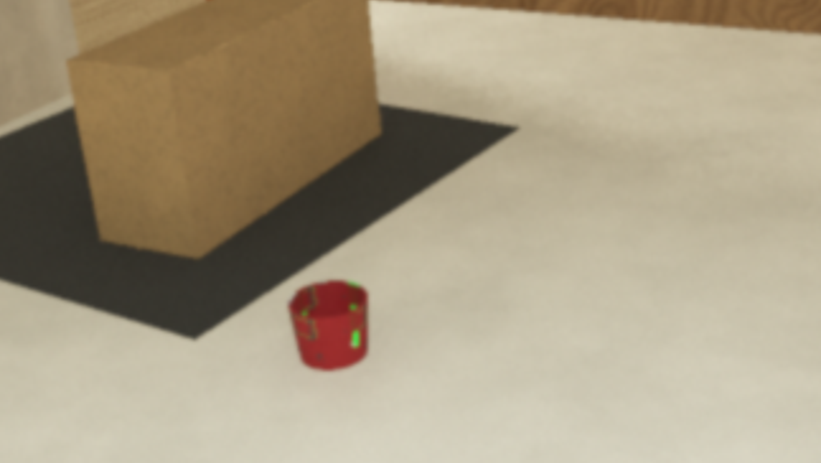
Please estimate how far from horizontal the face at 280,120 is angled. Approximately 90°
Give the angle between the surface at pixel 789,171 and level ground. Approximately 0°
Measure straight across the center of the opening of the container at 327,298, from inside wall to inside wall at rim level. Approximately 1.3 in
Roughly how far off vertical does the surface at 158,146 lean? Approximately 0°
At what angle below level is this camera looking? Approximately 25°
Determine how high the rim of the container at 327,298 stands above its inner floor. Approximately 1.0 in
